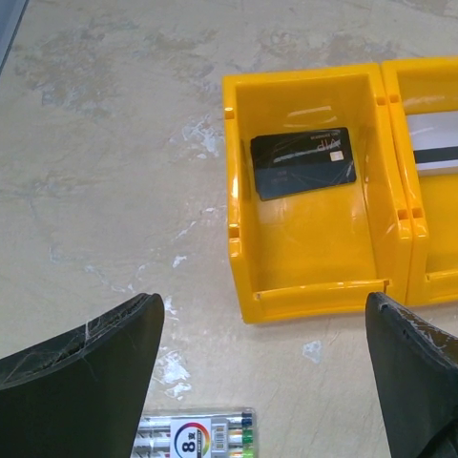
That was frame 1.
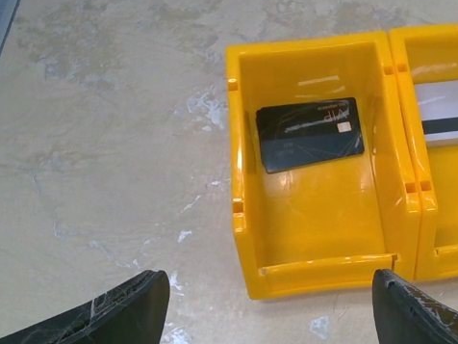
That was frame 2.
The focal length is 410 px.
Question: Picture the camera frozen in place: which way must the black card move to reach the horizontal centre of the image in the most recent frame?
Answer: Left.

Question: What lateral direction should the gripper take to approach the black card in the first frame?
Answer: Right.

